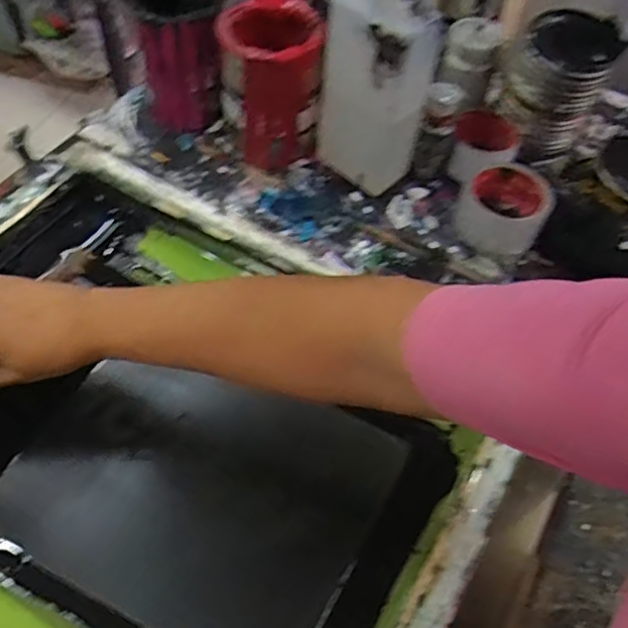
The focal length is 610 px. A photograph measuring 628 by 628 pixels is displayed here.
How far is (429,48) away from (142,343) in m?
0.39

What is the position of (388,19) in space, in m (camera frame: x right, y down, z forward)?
(0.066, -0.262, 0.546)

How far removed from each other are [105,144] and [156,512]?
45.1 cm

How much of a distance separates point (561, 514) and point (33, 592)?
43.2 centimetres

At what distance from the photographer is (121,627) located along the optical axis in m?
0.45

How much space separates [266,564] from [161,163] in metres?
0.48

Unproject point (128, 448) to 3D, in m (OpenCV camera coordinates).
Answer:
(-0.162, 0.117, 0.528)

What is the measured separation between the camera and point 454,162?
69.0cm

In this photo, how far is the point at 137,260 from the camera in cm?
64.1

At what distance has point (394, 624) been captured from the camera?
16.96 inches

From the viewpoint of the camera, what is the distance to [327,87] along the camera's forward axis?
0.64 meters

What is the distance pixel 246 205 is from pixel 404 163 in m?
0.19

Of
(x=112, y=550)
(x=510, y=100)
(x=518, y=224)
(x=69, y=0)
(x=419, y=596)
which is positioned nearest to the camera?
(x=419, y=596)

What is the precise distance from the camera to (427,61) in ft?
1.95

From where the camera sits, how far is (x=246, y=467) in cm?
52.9

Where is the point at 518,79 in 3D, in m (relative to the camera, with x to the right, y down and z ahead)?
(0.230, -0.264, 0.686)

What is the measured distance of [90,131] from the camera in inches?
29.29

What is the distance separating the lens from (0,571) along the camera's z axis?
18.36 inches

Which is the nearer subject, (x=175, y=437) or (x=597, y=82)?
(x=175, y=437)

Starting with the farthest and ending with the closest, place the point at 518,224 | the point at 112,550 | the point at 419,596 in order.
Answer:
1. the point at 518,224
2. the point at 112,550
3. the point at 419,596

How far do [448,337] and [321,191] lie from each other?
0.40 meters

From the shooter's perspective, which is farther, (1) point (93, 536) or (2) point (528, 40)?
(2) point (528, 40)

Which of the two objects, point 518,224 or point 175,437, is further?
point 518,224
